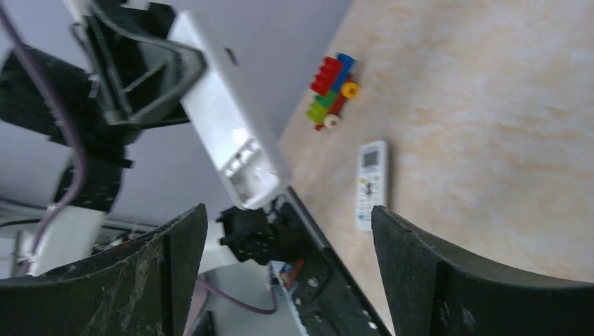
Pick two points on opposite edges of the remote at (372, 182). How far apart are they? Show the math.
Physical span: about 12.9 cm
Edges: (370, 230), (374, 141)
Apparent span = sqrt((374 - 370)^2 + (230 - 141)^2) = 89 px
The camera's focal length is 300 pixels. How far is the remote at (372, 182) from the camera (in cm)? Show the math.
Depth = focal length * physical span / apparent span = 300 * 12.9 / 89 = 43.5 cm
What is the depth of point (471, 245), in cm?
32.4
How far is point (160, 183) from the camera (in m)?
0.72
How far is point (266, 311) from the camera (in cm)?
57.5
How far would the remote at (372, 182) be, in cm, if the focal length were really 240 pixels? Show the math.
Depth = focal length * physical span / apparent span = 240 * 12.9 / 89 = 34.8 cm
